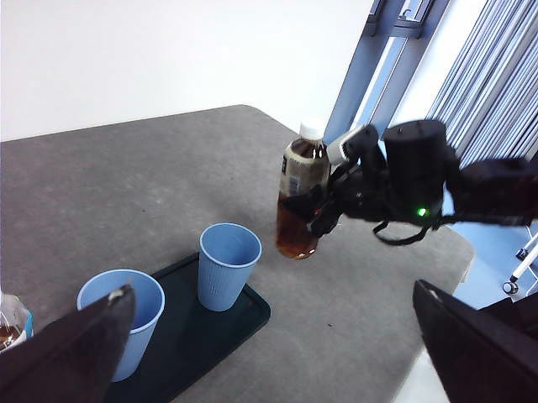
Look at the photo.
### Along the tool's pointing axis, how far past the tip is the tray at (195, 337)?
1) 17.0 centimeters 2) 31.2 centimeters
2

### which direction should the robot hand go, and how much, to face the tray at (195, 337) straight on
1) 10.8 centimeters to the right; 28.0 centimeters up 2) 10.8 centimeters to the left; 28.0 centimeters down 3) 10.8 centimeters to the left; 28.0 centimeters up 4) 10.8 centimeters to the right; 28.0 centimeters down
2

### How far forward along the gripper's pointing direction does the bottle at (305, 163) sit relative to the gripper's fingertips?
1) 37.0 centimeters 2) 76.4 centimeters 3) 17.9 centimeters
1

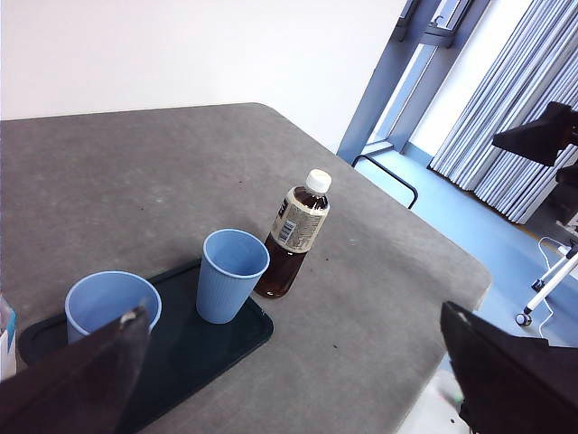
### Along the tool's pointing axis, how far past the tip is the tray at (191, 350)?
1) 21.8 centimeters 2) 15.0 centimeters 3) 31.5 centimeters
3

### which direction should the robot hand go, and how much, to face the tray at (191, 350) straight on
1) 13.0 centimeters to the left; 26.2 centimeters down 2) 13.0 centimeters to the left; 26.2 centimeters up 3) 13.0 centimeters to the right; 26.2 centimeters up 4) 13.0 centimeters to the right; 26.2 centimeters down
1

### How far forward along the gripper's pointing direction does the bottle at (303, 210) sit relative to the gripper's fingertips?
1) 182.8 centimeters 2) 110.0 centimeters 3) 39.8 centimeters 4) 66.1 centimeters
3

